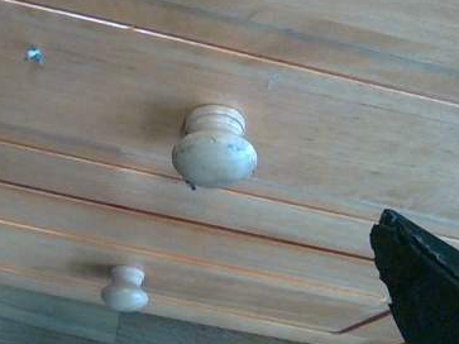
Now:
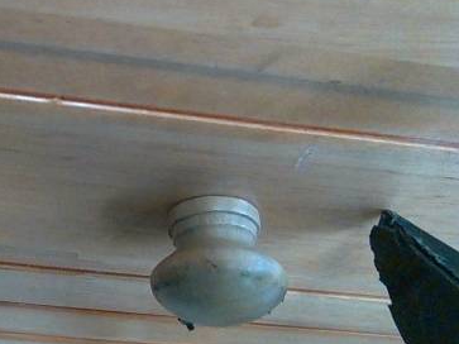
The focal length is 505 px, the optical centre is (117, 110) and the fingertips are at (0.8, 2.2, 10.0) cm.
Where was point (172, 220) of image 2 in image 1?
[189, 120]
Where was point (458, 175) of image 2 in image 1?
[367, 102]
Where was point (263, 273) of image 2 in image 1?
[242, 147]
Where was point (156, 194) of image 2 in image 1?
[181, 100]
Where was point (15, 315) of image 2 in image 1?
[60, 209]
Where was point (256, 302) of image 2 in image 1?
[236, 165]
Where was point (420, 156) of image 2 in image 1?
[343, 86]
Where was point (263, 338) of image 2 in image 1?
[245, 250]
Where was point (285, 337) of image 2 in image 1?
[261, 250]
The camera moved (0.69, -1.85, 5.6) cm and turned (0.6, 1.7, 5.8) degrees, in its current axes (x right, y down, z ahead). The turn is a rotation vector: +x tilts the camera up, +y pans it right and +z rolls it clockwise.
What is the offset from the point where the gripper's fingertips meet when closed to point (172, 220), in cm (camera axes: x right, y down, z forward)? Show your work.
Same point in image 1: (189, 120)
Lens distortion: small
Corrected for the turn = (189, 120) rotated by (-0.6, -1.7, -5.8) degrees = (175, 119)
Shift in y = 119 - 220 = -101 px
Pixels from centre = 119 - 110 = 9 px
Depth = (focal length * move down - pixels from centre * move ahead) / shift = (505 * (-1.85) - 9 * 5.6) / (-101) = (-934.25 - 50.4) / (-101) = -984.65 / (-101) = 9.7 cm
Right of the camera = (x - centre x) * depth / focal length = (172 - 117) * 9.7 / 505 = 1.1 cm
Down from the camera = (y - centre y) * depth / focal length = (220 - 110) * 9.7 / 505 = 2.1 cm
Offset = (right, down, depth) - fingertips = (1.1, 2.1, 9.7) - (0.8, 2.2, 10.0) = (0.3, -0.1, -0.3) cm
Between the fingers? yes
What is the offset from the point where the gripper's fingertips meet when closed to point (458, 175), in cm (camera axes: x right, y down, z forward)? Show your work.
Same point in image 1: (367, 102)
Lens distortion: small
Corrected for the turn = (367, 102) rotated by (-0.6, -1.7, -5.8) degrees = (347, 83)
Shift in x = 347 - 458 = -111 px
Pixels from centre = 347 - 117 = 230 px
Depth = (focal length * move right - pixels from centre * move ahead) / shift = (505 * 0.69 - 230 * 5.6) / (-111) = (348.45 - 1288) / (-111) = -939.55 / (-111) = 8.5 cm
Right of the camera = (x - centre x) * depth / focal length = (458 - 117) * 8.5 / 505 = 5.7 cm
Down from the camera = (y - centre y) * depth / focal length = (175 - 110) * 8.5 / 505 = 1.1 cm
Offset = (right, down, depth) - fingertips = (5.7, 1.1, 8.5) - (0.8, 2.2, 10.0) = (4.9, -1.1, -1.5) cm
Between the fingers? no
